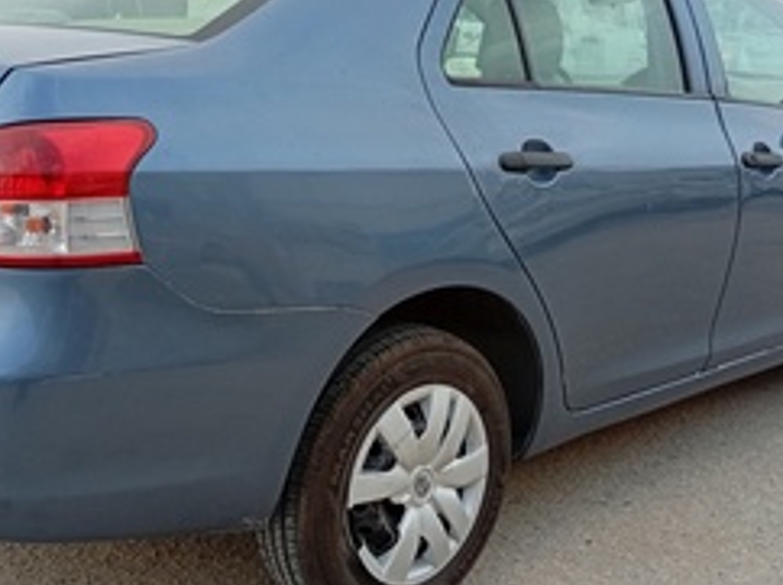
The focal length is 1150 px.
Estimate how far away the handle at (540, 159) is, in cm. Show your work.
Endpoints: (499, 156), (573, 161)
True size ≈ 14.8 cm
Size in pixels = √((573 − 499)² + (161 − 156)²) = 74 px
Distance from the camera = focal length × true size ÷ size in pixels = 1150 × 14.8 ÷ 74 = 230.0 cm
